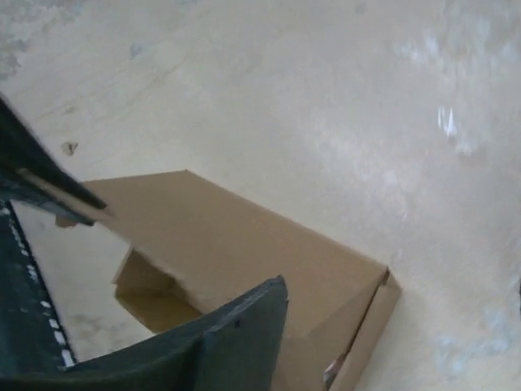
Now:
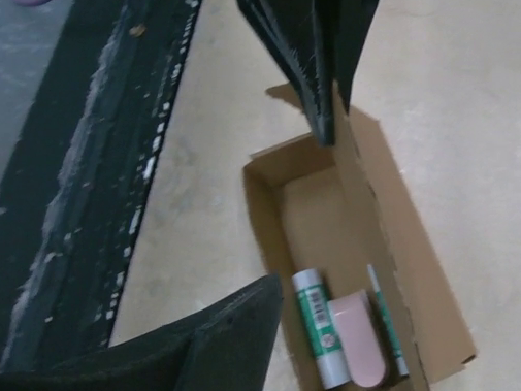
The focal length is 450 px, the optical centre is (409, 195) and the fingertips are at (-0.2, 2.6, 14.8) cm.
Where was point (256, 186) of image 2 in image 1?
[144, 300]
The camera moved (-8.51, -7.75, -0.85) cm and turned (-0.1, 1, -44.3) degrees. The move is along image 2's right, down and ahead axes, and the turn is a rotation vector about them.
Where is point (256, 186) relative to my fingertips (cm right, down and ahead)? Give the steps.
Match in image 1: (144, 300)
Lens distortion: small
Without the rotation = (144, 300) rotated by (0.1, -1, 44.3) degrees = (136, 80)
Disparity in x = 136 − 256 = -120 px
Pixels from centre = 136 − 409 = -273 px
Depth = (focal length × move right − pixels from centre × move ahead) ÷ disparity = (450 × (-8.51) − (-273) × (-0.85)) ÷ (-120) = (-3829.5 − 232.05) ÷ (-120) = -4061.55 ÷ (-120) = 33.8 cm
Right of the camera = (x − centre x) × depth ÷ focal length = (256 − 409) × 33.8 ÷ 450 = -11.5 cm
Down from the camera = (y − centre y) × depth ÷ focal length = (186 − 195) × 33.8 ÷ 450 = -0.7 cm
Offset = (right, down, depth) − fingertips = (-11.5, -0.7, 33.8) − (-0.2, 2.6, 14.8) = (-11.3, -3.3, 19.0) cm
Between the fingers? no
